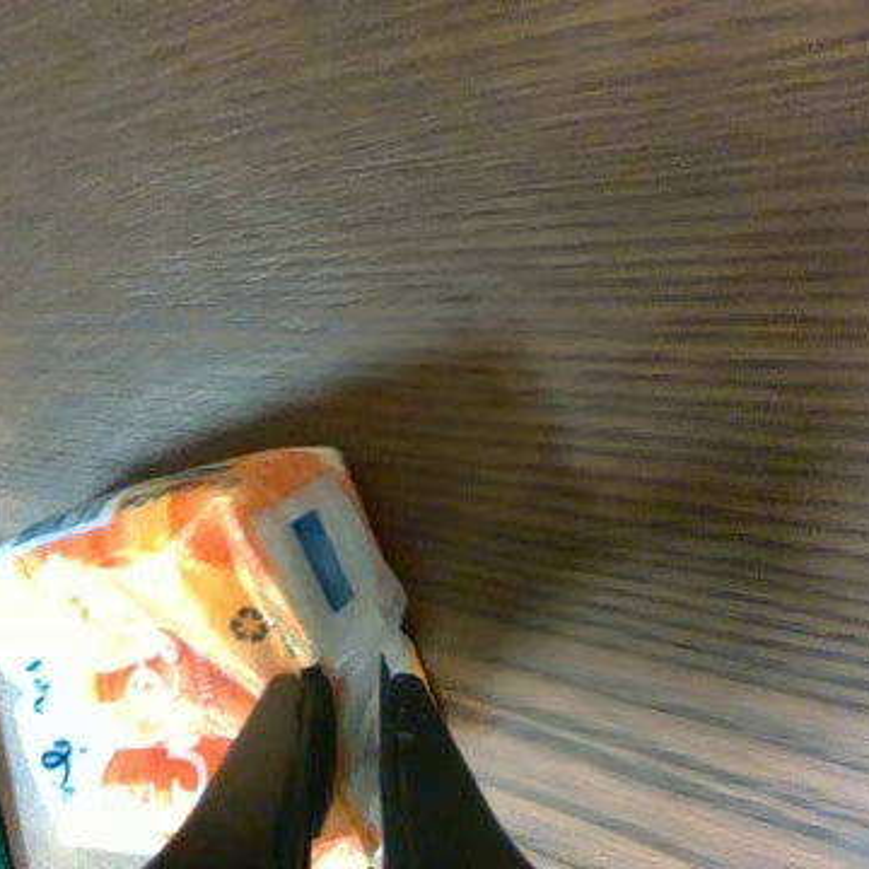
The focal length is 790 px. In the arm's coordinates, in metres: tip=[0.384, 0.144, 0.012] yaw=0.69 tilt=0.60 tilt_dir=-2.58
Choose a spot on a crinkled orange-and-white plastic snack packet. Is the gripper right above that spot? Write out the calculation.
Crinkled orange-and-white plastic snack packet: at (206, 582)
Spot straight below the gripper: (334, 719)
Gap right in the image ≈ -0.017 m
Gap up in the image ≈ 0.014 m
Image right, in the arm's axes = (cos(yaw), sin(yaw)) = (cos(0.69), sin(0.69)) = (0.771, 0.637)
Image up, in the arm's axes = (-sin(yaw), cos(yaw)) = (-0.637, 0.771)
Move = gap right × image right + gap up × image up = -0.017 × (0.771, 0.637) + 0.014 × (-0.637, 0.771) = (-0.022, 0.000) m
Target = tip + move = (0.384, 0.144) + (-0.022, 0.000) = (0.362, 0.144) m
Length of the move = √((-0.022)² + 0.000²) = 0.022 m
Lined up (within 0.02 m)? 0.022 ≥ 0.02, so no
